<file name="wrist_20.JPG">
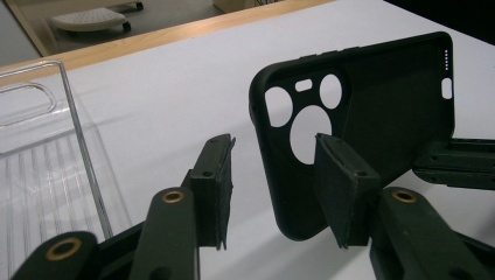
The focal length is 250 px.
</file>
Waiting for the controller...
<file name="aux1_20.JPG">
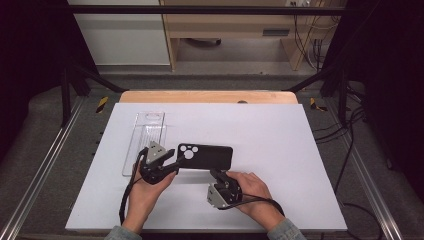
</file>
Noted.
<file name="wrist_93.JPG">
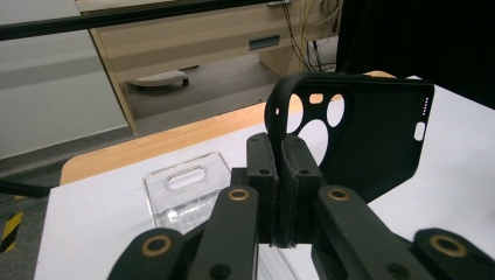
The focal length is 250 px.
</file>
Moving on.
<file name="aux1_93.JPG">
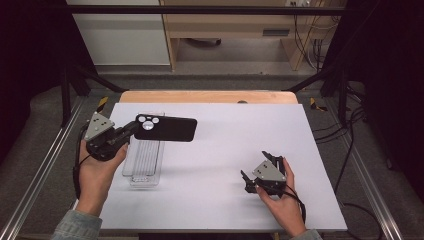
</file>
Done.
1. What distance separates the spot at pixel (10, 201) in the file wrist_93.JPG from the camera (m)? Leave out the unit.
1.16
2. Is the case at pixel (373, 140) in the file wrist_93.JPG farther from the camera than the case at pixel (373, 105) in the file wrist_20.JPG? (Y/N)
Y
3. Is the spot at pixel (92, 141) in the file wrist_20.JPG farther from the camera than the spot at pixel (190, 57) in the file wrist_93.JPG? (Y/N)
N
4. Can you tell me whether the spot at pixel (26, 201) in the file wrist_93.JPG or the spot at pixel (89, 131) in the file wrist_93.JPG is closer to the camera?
spot at pixel (26, 201) in the file wrist_93.JPG
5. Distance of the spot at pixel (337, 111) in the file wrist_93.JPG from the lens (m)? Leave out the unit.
0.52
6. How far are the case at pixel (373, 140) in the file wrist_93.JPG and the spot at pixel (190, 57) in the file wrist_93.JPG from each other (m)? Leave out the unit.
1.41
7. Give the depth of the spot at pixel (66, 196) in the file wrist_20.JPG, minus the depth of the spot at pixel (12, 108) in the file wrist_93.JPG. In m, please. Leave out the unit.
-0.94
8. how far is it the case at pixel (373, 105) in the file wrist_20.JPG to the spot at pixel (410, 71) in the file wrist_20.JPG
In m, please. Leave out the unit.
0.04
